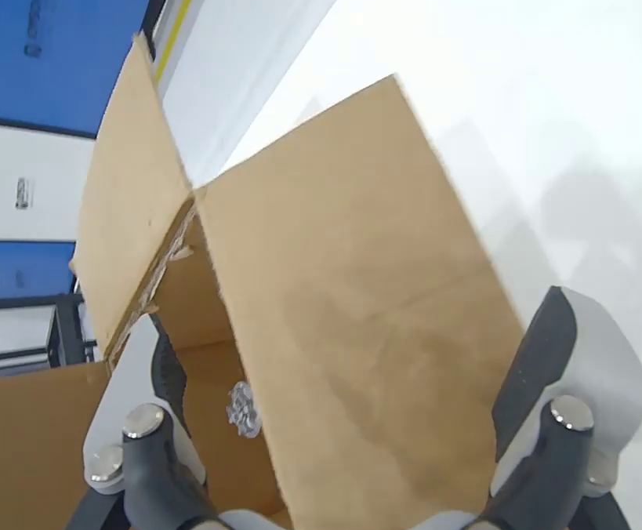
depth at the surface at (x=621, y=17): 7.0 inches
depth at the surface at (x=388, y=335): 6.1 inches
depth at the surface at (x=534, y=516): 2.2 inches
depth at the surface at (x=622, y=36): 7.1 inches
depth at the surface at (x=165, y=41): 92.8 inches
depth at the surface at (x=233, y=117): 69.8 inches
